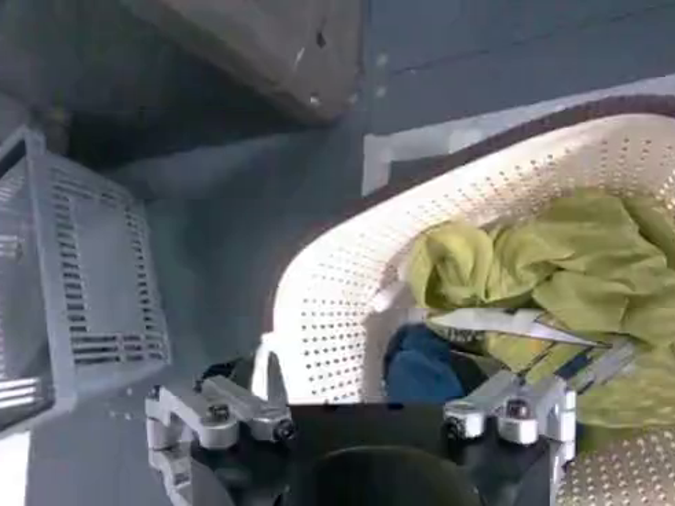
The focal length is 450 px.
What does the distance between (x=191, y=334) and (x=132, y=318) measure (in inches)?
3.99

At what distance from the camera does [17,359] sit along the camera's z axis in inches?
31.80

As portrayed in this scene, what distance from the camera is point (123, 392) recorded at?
0.808 meters

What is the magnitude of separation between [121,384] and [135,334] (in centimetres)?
8.1

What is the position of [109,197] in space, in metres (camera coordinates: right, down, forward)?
(-0.402, -0.098, 0.791)

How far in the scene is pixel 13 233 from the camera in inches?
32.85

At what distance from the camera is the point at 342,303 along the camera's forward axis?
484 millimetres

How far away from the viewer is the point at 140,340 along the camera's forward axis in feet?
2.463

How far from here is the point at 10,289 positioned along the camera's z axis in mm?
827

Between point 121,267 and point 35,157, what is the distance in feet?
0.692

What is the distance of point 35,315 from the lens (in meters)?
0.787

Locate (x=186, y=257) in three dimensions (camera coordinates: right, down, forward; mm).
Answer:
(-260, 8, 775)

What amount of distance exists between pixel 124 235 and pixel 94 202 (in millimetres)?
73

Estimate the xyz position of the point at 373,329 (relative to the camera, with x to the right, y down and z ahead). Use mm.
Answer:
(40, 85, 508)

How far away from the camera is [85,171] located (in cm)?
76.7

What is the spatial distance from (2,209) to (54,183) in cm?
22.2

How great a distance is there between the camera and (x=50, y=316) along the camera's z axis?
0.617 metres
